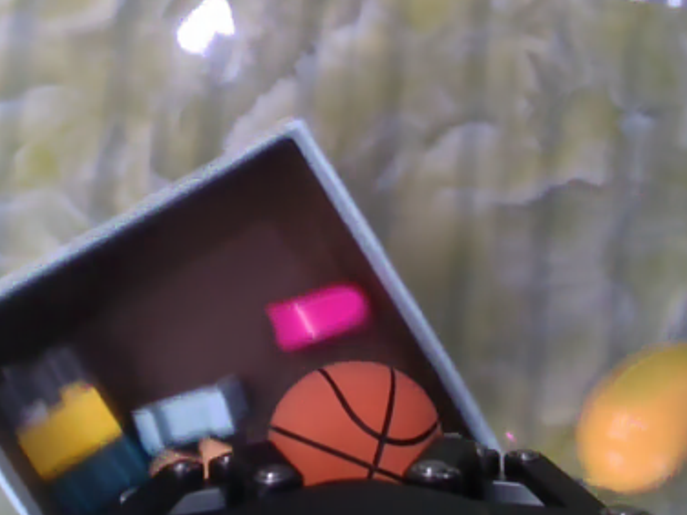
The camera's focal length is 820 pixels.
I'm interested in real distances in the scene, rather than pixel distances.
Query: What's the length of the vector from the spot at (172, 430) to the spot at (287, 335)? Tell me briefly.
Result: Just about 5.9 centimeters.
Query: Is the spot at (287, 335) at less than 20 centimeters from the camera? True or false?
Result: false
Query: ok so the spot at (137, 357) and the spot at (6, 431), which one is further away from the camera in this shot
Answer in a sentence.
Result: The spot at (137, 357) sits farther back.
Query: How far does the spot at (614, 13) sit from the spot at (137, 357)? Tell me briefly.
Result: Somewhere around 28.6 centimeters.
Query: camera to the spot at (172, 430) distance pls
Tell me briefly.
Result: 33.6 centimeters from the camera.
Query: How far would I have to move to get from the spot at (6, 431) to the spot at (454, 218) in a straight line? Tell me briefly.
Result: 21.0 centimeters
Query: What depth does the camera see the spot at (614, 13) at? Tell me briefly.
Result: Approximately 41.4 centimeters.
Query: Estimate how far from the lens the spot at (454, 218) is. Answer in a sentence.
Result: That's 39.1 centimeters.
